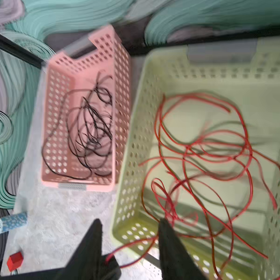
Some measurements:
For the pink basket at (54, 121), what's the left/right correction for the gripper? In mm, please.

For the pink basket at (54, 121): 186mm to the left.

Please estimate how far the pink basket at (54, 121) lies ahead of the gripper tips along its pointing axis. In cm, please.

Looks like 31.7cm.

